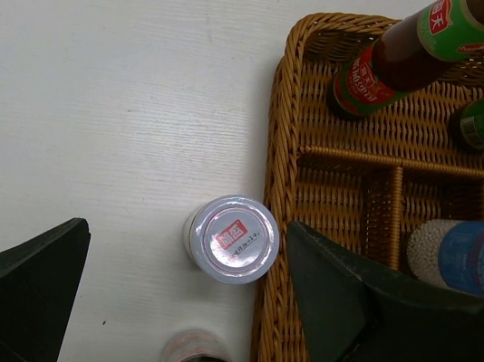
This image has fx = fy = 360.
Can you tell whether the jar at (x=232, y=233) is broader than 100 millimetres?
no
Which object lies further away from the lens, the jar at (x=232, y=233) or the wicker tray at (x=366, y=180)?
Comparing the jar at (x=232, y=233) with the wicker tray at (x=366, y=180), the object at greater depth is the wicker tray.
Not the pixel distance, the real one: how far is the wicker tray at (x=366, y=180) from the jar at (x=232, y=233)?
The jar at (x=232, y=233) lies at a distance from the wicker tray at (x=366, y=180) of about 17.6 centimetres.
